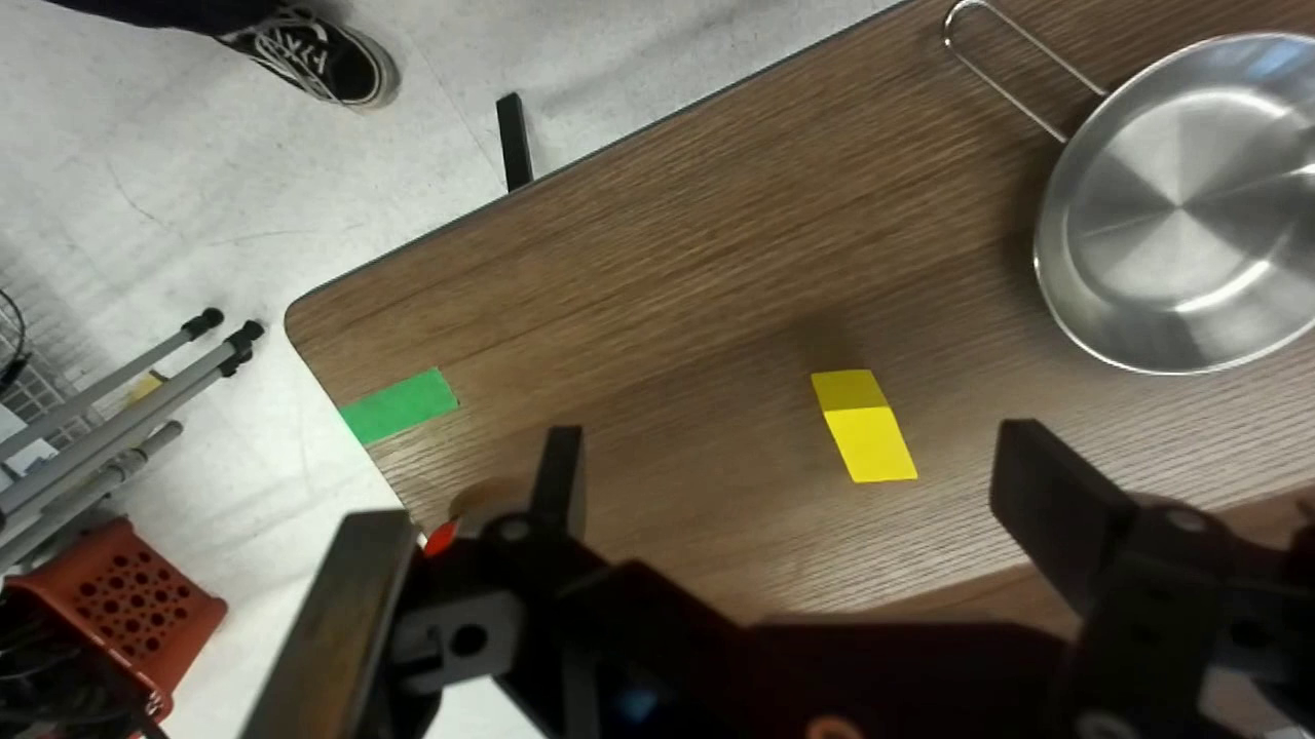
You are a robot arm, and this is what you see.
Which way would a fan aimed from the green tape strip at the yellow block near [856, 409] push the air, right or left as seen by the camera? Right
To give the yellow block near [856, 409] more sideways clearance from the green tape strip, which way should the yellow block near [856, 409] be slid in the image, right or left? Right
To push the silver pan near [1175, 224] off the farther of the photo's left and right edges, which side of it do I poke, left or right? Right
